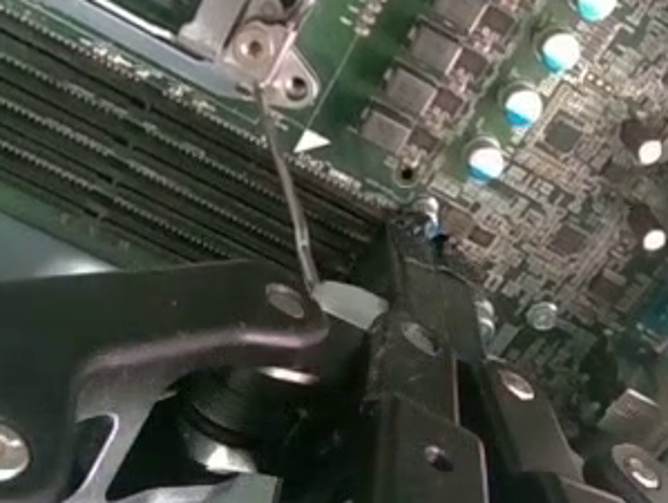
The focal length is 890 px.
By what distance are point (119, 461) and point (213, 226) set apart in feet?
0.423

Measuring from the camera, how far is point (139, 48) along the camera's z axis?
200 millimetres

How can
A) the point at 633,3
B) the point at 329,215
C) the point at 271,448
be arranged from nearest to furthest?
1. the point at 271,448
2. the point at 633,3
3. the point at 329,215

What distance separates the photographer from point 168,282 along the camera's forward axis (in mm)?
101

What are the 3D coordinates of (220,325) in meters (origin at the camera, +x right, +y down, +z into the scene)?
(-0.013, 0.008, 0.099)

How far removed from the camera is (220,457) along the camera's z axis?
107mm

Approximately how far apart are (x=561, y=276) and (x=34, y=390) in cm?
16.7

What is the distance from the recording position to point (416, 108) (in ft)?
0.647

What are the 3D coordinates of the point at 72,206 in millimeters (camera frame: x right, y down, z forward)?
(-63, -11, 218)

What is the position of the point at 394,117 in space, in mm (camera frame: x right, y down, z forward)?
(13, -29, 200)

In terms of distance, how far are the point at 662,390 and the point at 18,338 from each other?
17.5 cm

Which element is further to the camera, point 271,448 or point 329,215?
point 329,215

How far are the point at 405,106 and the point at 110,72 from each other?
6.6 centimetres

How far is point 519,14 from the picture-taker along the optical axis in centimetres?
19.4

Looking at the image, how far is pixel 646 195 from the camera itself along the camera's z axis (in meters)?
0.211

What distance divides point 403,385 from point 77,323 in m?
0.039

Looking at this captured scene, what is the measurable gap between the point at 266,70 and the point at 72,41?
0.144 ft

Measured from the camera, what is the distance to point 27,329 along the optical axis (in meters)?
0.083

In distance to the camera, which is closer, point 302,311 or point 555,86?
point 302,311

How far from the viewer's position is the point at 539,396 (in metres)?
0.122

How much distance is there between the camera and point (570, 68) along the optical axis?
7.81 inches

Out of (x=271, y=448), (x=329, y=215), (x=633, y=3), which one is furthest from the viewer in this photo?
(x=329, y=215)

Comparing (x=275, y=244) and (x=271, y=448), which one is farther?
(x=275, y=244)
